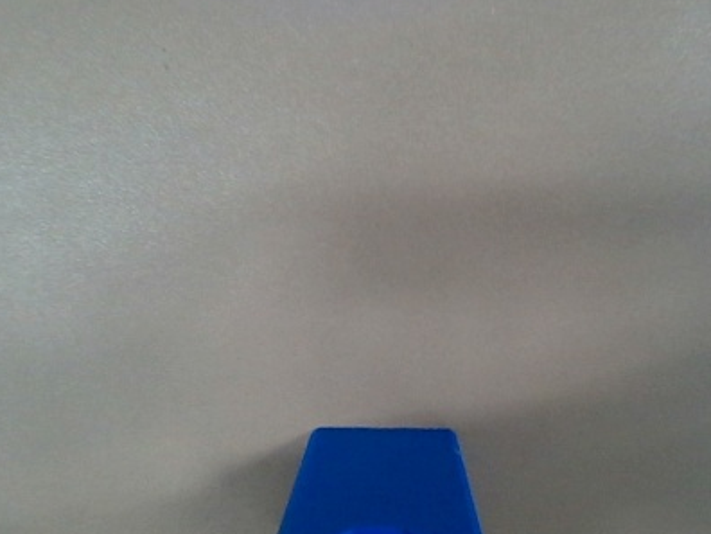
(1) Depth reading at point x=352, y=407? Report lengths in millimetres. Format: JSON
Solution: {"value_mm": 215}
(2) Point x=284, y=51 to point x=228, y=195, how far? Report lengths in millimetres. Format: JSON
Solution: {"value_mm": 44}
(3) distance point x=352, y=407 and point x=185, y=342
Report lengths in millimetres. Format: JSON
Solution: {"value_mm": 55}
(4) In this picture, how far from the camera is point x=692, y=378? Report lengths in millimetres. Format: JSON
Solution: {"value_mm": 208}
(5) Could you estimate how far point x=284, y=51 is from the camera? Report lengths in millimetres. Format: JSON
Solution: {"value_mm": 205}
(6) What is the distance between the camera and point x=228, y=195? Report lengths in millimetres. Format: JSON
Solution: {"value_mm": 211}
